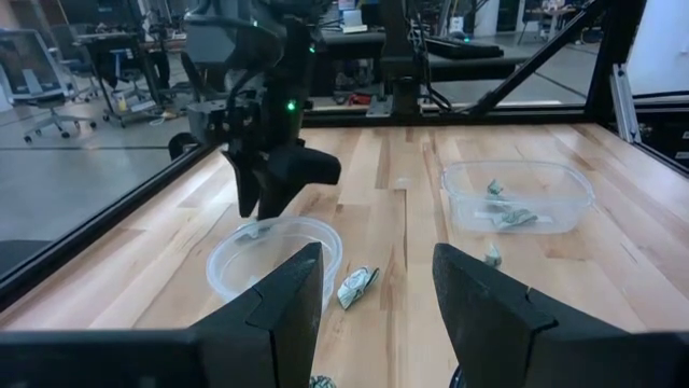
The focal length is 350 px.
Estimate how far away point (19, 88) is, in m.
3.04
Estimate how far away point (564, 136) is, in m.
0.57
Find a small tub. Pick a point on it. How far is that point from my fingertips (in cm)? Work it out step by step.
Where the fingertips would meet: at (380, 258), depth: about 11.0 cm
Small tub: at (546, 189), depth: about 42.9 cm
Ahead = object depth - fingertip depth = 42.9 - 11.0 = 31.9 cm
Right of the fingertips: about 23.6 cm
Down from the fingertips: about -2.9 cm
Straight-line distance = sqrt(ahead^2 + right^2 + down^2) = sqrt(31.9^2 + 23.6^2 + (-2.9)^2) = 39.8 cm
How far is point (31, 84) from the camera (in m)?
3.07
